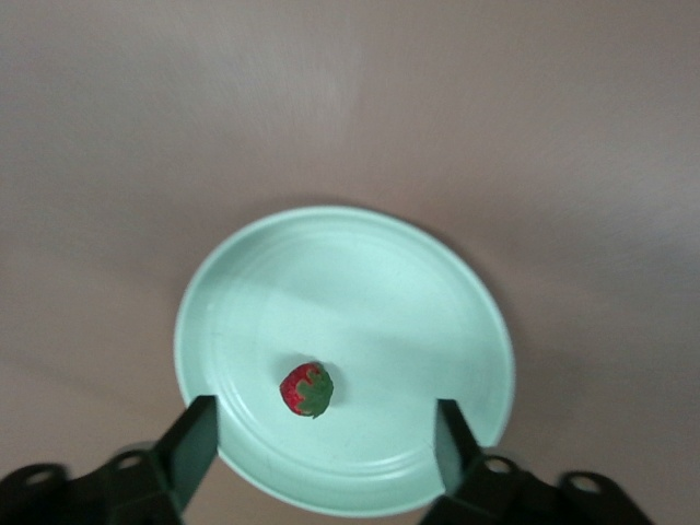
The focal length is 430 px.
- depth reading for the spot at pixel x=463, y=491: 9.6 centimetres
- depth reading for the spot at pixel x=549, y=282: 23.8 centimetres
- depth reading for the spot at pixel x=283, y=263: 25.3 centimetres
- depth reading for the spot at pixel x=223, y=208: 25.9 centimetres
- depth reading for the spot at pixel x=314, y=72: 23.0 centimetres
